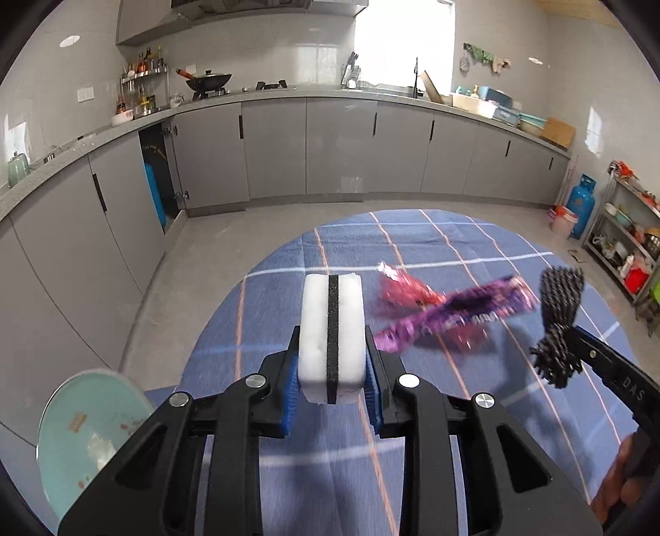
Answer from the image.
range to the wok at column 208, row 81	1.133 m
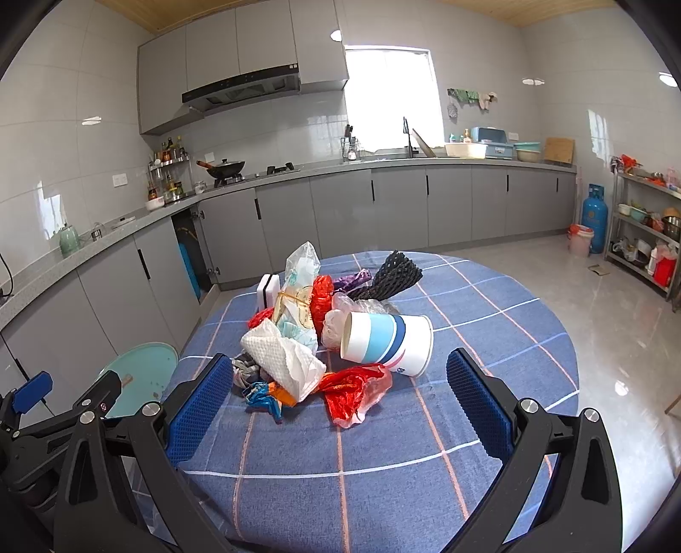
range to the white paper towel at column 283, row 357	0.258 m
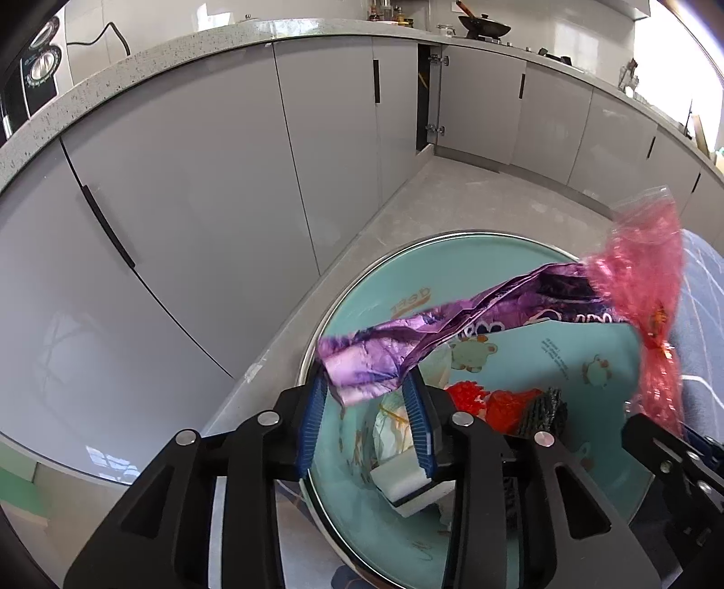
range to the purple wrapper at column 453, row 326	0.106 m
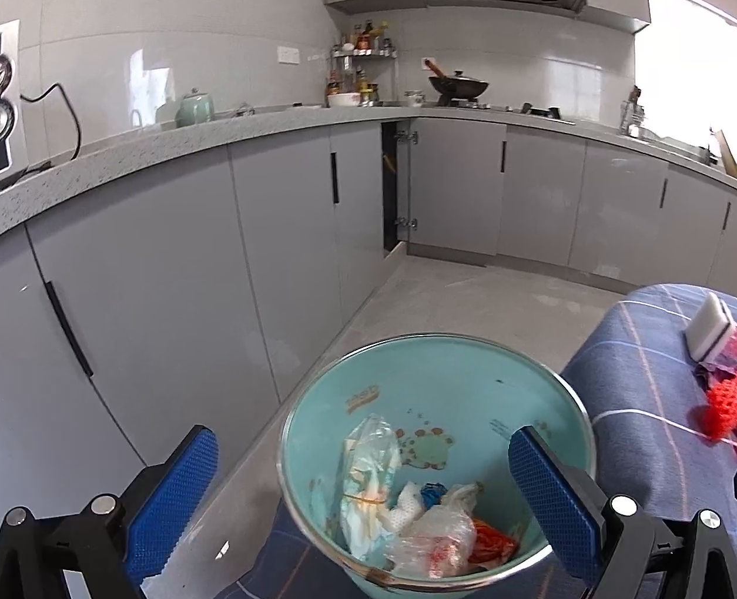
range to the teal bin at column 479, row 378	0.318 m
